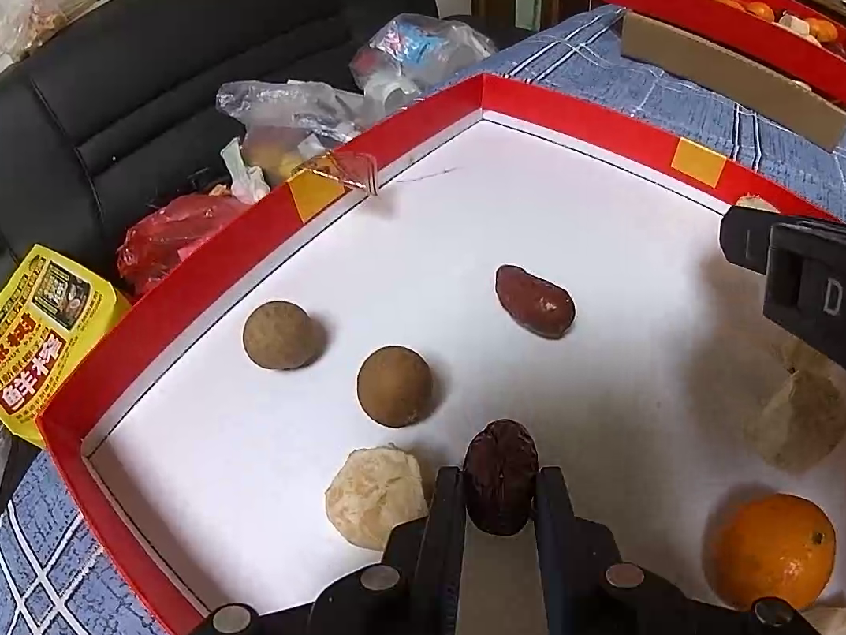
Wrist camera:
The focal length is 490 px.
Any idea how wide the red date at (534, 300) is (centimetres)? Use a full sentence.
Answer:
The span of the red date at (534, 300) from edge to edge is 1.7 cm.
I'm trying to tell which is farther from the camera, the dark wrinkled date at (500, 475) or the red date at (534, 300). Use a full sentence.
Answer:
Between the dark wrinkled date at (500, 475) and the red date at (534, 300), the one lying at greater depth is the red date.
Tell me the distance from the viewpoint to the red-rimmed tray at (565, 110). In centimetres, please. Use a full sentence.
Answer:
Seen from the camera, the red-rimmed tray at (565, 110) lies at a depth of 22.5 cm.
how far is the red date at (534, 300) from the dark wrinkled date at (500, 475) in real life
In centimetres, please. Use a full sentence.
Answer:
The estimated distance from the red date at (534, 300) to the dark wrinkled date at (500, 475) is 6.1 cm.
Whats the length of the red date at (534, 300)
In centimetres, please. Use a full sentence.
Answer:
The estimated length of the red date at (534, 300) is 2.9 cm.
